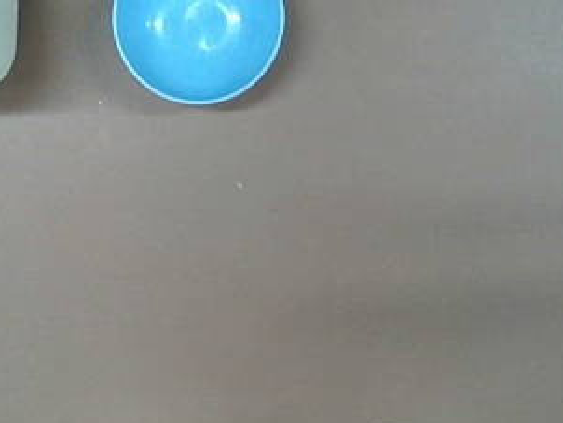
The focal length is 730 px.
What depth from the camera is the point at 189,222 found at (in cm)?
63.2

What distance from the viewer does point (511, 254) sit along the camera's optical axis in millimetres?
658

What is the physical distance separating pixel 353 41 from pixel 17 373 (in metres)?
0.42

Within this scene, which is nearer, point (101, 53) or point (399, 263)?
point (101, 53)

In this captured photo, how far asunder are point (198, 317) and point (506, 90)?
33.3cm

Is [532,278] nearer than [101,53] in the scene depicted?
No

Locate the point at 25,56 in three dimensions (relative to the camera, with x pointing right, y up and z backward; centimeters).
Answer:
(-22.2, 13.4, -60.4)

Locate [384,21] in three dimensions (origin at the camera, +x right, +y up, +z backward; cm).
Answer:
(8.7, 16.3, -62.7)

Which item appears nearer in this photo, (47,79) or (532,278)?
(47,79)

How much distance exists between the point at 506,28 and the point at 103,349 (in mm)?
449

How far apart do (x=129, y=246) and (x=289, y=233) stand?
0.14 metres

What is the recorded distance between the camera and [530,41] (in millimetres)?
638

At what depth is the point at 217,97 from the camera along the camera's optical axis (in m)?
0.58

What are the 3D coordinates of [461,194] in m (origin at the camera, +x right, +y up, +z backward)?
(0.155, 0.015, -0.648)

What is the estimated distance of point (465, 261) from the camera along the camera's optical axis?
2.151 ft

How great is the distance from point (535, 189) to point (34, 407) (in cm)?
48.7

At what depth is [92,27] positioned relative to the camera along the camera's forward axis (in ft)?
1.99

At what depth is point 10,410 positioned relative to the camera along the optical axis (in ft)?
2.09

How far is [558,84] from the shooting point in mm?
644

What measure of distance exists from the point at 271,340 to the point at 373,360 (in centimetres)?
9.4

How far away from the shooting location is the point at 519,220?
2.150 ft
